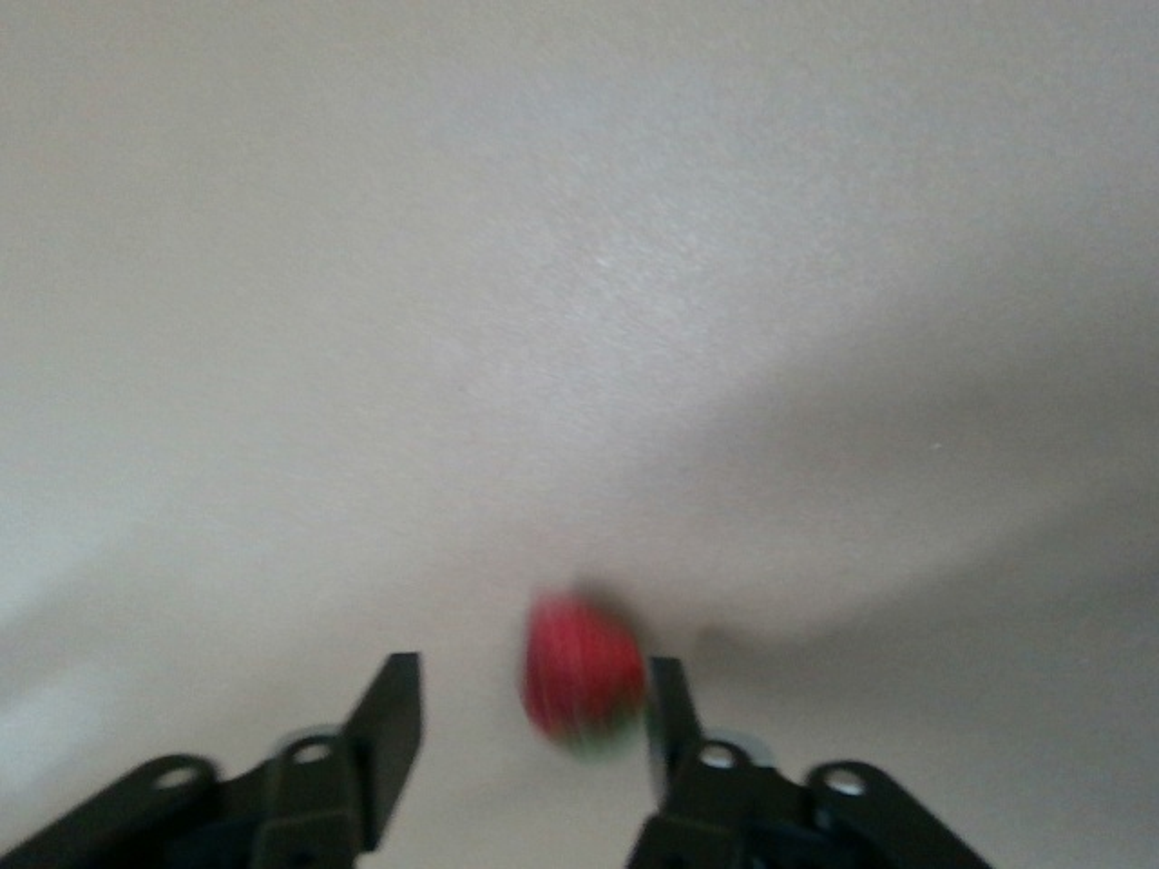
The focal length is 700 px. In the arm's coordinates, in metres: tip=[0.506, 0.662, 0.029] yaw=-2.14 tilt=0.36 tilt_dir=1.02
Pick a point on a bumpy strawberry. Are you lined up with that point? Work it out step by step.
Bumpy strawberry: pixel (585, 665)
Spot straight below the gripper: (570, 656)
Offset right in the image ≈ 0.004 m
Offset up in the image ≈ -0.002 m
Image right, in the arm's axes = (cos(yaw), sin(yaw)) = (cos(-2.14), sin(-2.14)) = (-0.539, -0.842)
Image up, in the arm's axes = (-sin(yaw), cos(yaw)) = (0.842, -0.539)
Move = offset right * image right + offset up * image up = 0.004 * (-0.539, -0.842) + (-0.002) * (0.842, -0.539) = (-0.004, -0.002) m
Target = tip + move = (0.506, 0.662) + (-0.004, -0.002) = (0.502, 0.660) m
Length of the move = sqrt((-0.004)^2 + (-0.002)^2) = 0.004 m
Lined up (within 0.02 m)? 0.004 < 0.02, so yes
